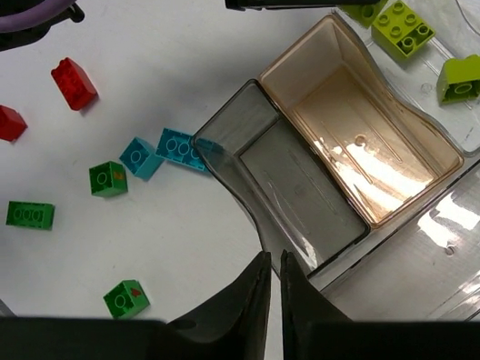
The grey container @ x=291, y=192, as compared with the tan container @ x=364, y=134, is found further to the left in the image.
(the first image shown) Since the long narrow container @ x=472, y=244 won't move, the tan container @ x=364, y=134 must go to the right in the image to meet it.
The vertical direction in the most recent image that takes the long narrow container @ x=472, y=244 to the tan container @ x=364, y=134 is up.
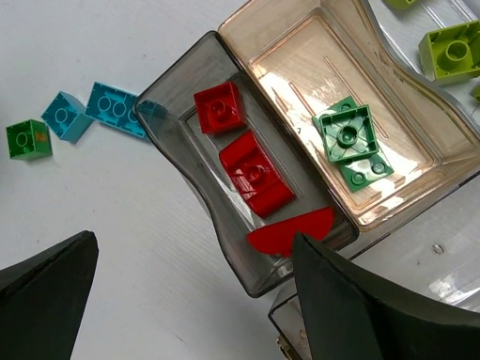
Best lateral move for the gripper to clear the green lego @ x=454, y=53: left.
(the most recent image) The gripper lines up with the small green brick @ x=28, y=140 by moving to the left.
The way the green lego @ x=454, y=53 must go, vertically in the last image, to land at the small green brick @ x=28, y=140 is down.
